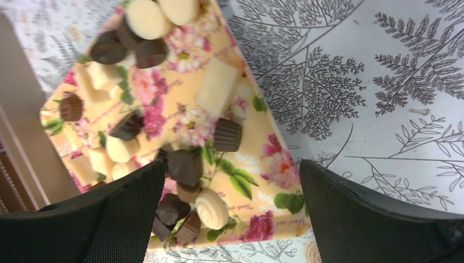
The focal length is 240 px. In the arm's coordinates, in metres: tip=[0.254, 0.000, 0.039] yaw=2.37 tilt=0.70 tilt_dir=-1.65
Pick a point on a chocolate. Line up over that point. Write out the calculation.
Chocolate: pixel (227, 131)
Going straight down, the gripper lands at: (254, 144)
Error right in the image ≈ -0.017 m
Error up in the image ≈ 0.012 m
Image right, in the arm's axes = (cos(yaw), sin(yaw)) = (cos(2.37), sin(2.37)) = (-0.717, 0.697)
Image up, in the arm's axes = (-sin(yaw), cos(yaw)) = (-0.697, -0.717)
Move = error right × image right + error up × image up = -0.017 × (-0.717, 0.697) + 0.012 × (-0.697, -0.717) = (0.004, -0.020) m
New position = tip + move = (0.254, 0.000) + (0.004, -0.020) = (0.258, -0.020) m
Length of the move = √(0.004² + (-0.020)²) = 0.02040 m
Lined up before moving (within 0.02 m)? 0.02040 ≥ 0.02, so no
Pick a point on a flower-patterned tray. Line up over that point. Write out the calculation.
Flower-patterned tray: pixel (251, 175)
Going straight down, the gripper lands at: (254, 144)
Error right in the image ≈ -0.003 m
Error up in the image ≈ -0.028 m
Image right, in the arm's axes = (cos(yaw), sin(yaw)) = (cos(2.37), sin(2.37)) = (-0.717, 0.697)
Image up, in the arm's axes = (-sin(yaw), cos(yaw)) = (-0.697, -0.717)
Move = error right × image right + error up × image up = -0.003 × (-0.717, 0.697) + (-0.028) × (-0.697, -0.717) = (0.022, 0.018) m
New position = tip + move = (0.254, 0.000) + (0.022, 0.018) = (0.276, 0.018) m
Length of the move = √(0.022² + 0.018²) = 0.028 m
Lined up before moving (within 0.02 m)? 0.028 ≥ 0.02, so no
